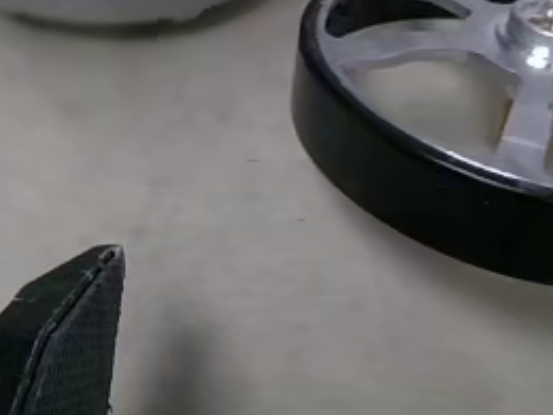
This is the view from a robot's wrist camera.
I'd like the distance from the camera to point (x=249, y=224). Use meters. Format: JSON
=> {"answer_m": 0.140}
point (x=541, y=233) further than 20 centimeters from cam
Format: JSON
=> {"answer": false}
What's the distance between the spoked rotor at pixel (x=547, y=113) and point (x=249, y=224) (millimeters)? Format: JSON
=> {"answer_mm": 50}
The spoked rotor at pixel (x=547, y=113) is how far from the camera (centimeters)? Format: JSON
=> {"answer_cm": 12.5}
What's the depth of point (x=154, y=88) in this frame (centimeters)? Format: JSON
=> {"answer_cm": 15.7}
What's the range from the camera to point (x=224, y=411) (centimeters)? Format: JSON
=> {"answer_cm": 12.2}
